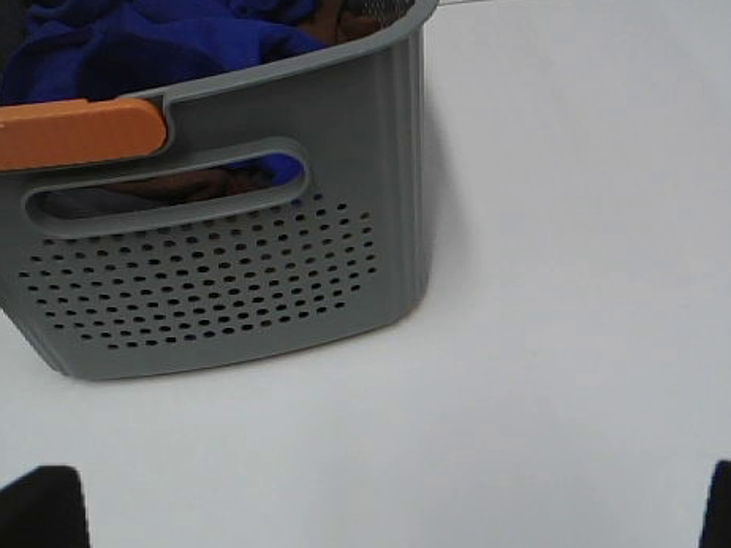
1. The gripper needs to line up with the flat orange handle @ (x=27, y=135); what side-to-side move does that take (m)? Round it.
Around 0.14 m left.
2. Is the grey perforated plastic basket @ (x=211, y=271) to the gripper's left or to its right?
Left, as far as I can tell.
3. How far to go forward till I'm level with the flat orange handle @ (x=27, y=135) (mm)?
Close to 203 mm.
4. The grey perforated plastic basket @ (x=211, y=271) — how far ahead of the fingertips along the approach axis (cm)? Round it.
It's 27 cm.
